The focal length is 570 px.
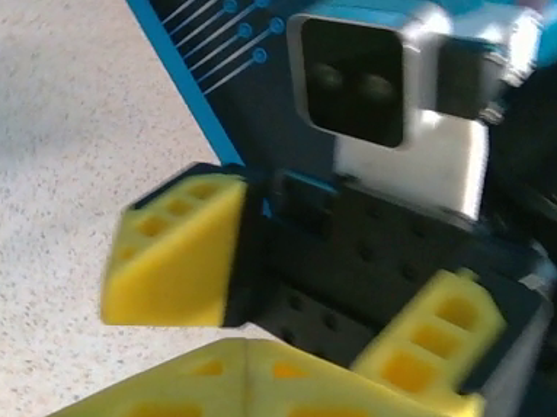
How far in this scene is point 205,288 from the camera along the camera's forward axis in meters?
0.198

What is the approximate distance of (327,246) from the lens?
0.205 meters

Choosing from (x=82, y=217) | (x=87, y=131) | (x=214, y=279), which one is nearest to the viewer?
(x=214, y=279)

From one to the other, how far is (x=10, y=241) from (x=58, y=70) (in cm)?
19.6

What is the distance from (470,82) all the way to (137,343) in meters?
0.376

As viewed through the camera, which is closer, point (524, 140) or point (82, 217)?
point (524, 140)

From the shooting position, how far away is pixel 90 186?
494mm

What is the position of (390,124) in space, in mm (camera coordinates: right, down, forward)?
(34, -26, 174)

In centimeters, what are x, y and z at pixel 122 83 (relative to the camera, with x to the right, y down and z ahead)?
(-16.9, -13.5, 59.5)

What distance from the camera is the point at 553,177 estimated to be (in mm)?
227

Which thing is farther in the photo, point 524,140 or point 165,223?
point 524,140

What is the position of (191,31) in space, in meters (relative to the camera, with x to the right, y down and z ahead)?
(-0.115, -0.234, 0.724)

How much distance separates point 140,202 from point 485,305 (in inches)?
4.38

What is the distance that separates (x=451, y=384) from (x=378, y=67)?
0.286ft

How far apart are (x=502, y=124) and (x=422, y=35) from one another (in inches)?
3.64

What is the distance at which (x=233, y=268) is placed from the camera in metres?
0.208

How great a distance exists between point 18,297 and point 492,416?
34.8 cm

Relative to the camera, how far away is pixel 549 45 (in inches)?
23.18

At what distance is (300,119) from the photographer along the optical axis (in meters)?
0.711

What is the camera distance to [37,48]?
1.664ft

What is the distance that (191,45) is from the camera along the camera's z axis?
0.730 meters

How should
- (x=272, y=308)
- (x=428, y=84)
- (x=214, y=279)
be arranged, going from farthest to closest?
(x=272, y=308), (x=214, y=279), (x=428, y=84)

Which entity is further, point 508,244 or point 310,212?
point 310,212
